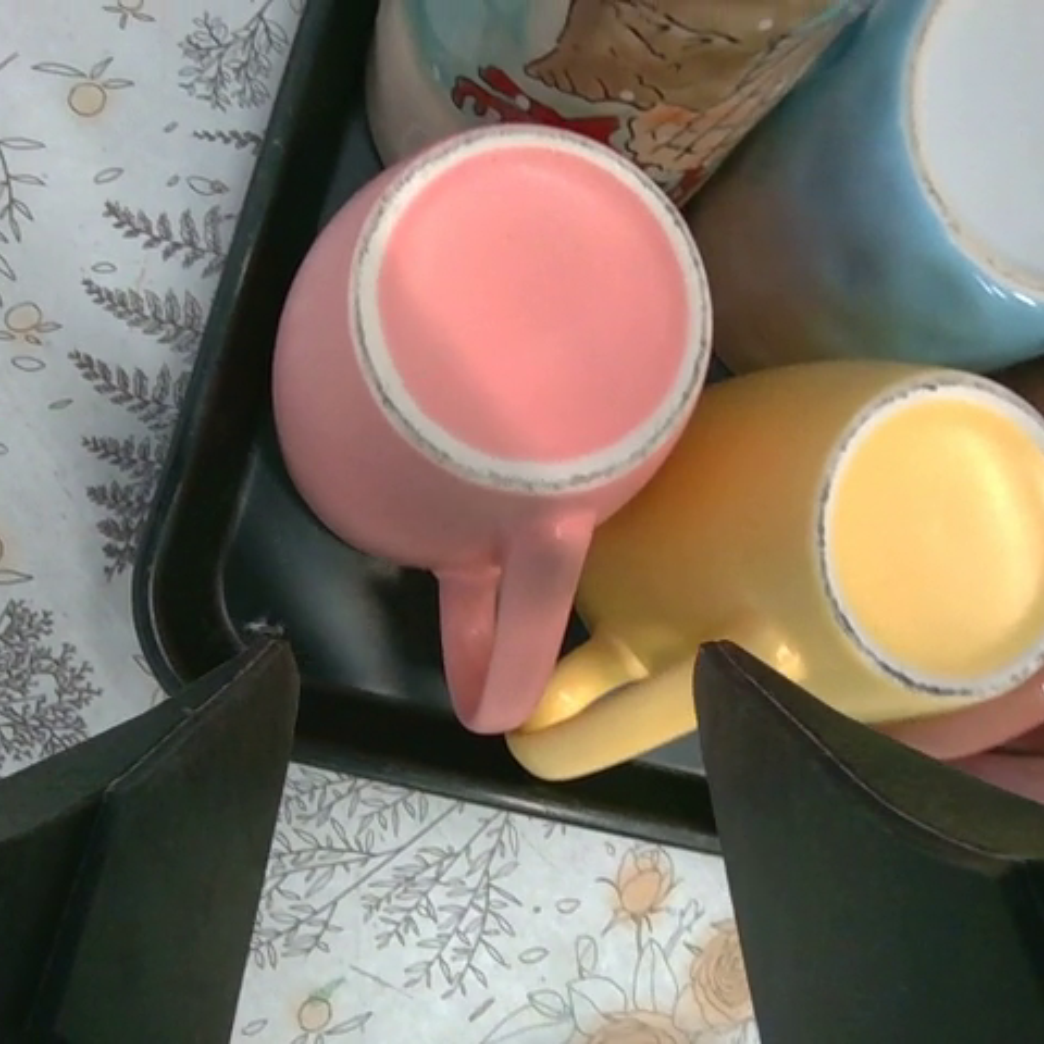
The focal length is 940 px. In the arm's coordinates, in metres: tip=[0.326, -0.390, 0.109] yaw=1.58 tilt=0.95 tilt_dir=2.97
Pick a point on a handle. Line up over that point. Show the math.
Handle: pixel (505, 607)
Where the gripper would land: (457, 637)
Error right in the picture ≈ 0.005 m
Error up in the picture ≈ 0.006 m
Picture right, in the arm's axes = (cos(yaw), sin(yaw)) = (cos(1.58), sin(1.58)) = (-0.009, 1.000)
Picture up, in the arm's axes = (-sin(yaw), cos(yaw)) = (-1.000, -0.009)
Move = error right × picture right + error up × picture up = 0.005 × (-0.009, 1.000) + 0.006 × (-1.000, -0.009) = (-0.006, 0.005) m
New position = tip + move = (0.326, -0.390) + (-0.006, 0.005) = (0.320, -0.385) m
Length of the move = √((-0.006)² + 0.005²) = 0.008 m
Lined up before moving (within 0.02 m)? 0.008 < 0.02, so yes
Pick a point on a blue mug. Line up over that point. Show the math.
Blue mug: pixel (940, 218)
Where the gripper would land: (457, 637)
Error right in the picture ≈ 0.086 m
Error up in the picture ≈ 0.079 m
Picture right, in the arm's axes = (cos(yaw), sin(yaw)) = (cos(1.58), sin(1.58)) = (-0.009, 1.000)
Picture up, in the arm's axes = (-sin(yaw), cos(yaw)) = (-1.000, -0.009)
Move = error right × picture right + error up × picture up = 0.086 × (-0.009, 1.000) + 0.079 × (-1.000, -0.009) = (-0.080, 0.085) m
New position = tip + move = (0.326, -0.390) + (-0.080, 0.085) = (0.246, -0.305) m
Length of the move = √((-0.080)² + 0.085²) = 0.117 m
Lined up before moving (within 0.02 m)? 0.117 ≥ 0.02, so no
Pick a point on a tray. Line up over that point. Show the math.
Tray: pixel (242, 577)
Where the gripper would land: (457, 637)
Error right in the picture ≈ -0.042 m
Error up in the picture ≈ 0.012 m
Picture right, in the arm's axes = (cos(yaw), sin(yaw)) = (cos(1.58), sin(1.58)) = (-0.009, 1.000)
Picture up, in the arm's axes = (-sin(yaw), cos(yaw)) = (-1.000, -0.009)
Move = error right × picture right + error up × picture up = -0.042 × (-0.009, 1.000) + 0.012 × (-1.000, -0.009) = (-0.012, -0.042) m
New position = tip + move = (0.326, -0.390) + (-0.012, -0.042) = (0.314, -0.432) m
Length of the move = √((-0.012)² + (-0.042)²) = 0.044 m
Lined up before moving (within 0.02 m)? 0.044 ≥ 0.02, so no
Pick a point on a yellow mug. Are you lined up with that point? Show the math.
Yellow mug: pixel (851, 533)
Where the gripper would land: (457, 637)
Error right in the picture ≈ 0.057 m
Error up in the picture ≈ 0.018 m
Picture right, in the arm's axes = (cos(yaw), sin(yaw)) = (cos(1.58), sin(1.58)) = (-0.009, 1.000)
Picture up, in the arm's axes = (-sin(yaw), cos(yaw)) = (-1.000, -0.009)
Move = error right × picture right + error up × picture up = 0.057 × (-0.009, 1.000) + 0.018 × (-1.000, -0.009) = (-0.019, 0.057) m
New position = tip + move = (0.326, -0.390) + (-0.019, 0.057) = (0.307, -0.333) m
Length of the move = √((-0.019)² + 0.057²) = 0.060 m
Lined up (within 0.02 m)? 0.060 ≥ 0.02, so no
